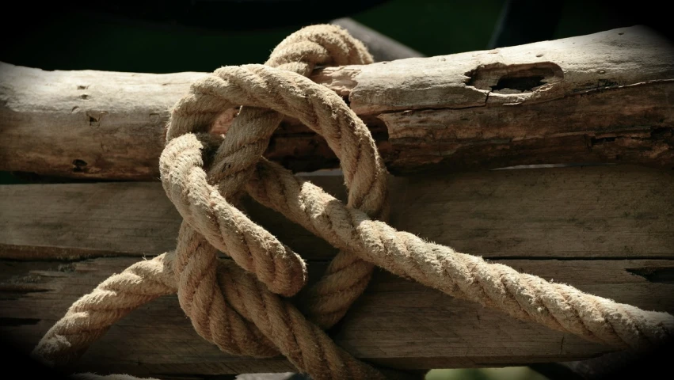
Question: What is the length of the hole in wood at column 514, row 77 at its widest or tallest, whichever is longer? Answer in cm. Answer in JSON.
Answer: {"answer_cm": 5.9}

Question: How far is it from the pale rope at column 255, row 144 over to the hole in wood at column 514, row 77? Answer in cm. Answer in JSON.
Answer: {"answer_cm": 16.2}

